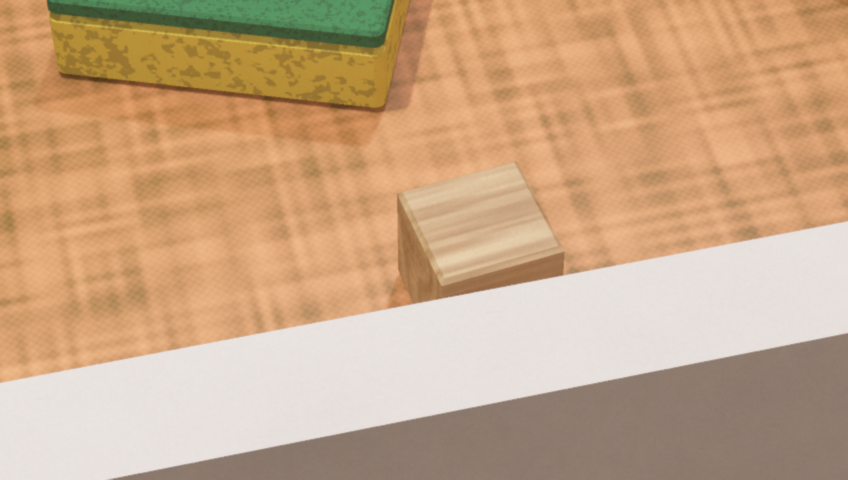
1. How far away does the cube at (474, 235) sit from the point where this was shot? Answer in a sentence.
Relative to the camera, the cube at (474, 235) sits at a depth of 22.2 inches.
2. How far away does the spot at pixel (549, 395) sit from the point where this was shot? Answer in a sentence.
Relative to the camera, the spot at pixel (549, 395) sits at a depth of 13.5 inches.
3. How far away does the spot at pixel (528, 139) sit from the point where this was shot? Answer in a sentence.
Relative to the camera, the spot at pixel (528, 139) sits at a depth of 24.7 inches.
4. How far away does the spot at pixel (240, 9) sit from the point where this was shot? Answer in a sentence.
Relative to the camera, the spot at pixel (240, 9) sits at a depth of 24.3 inches.
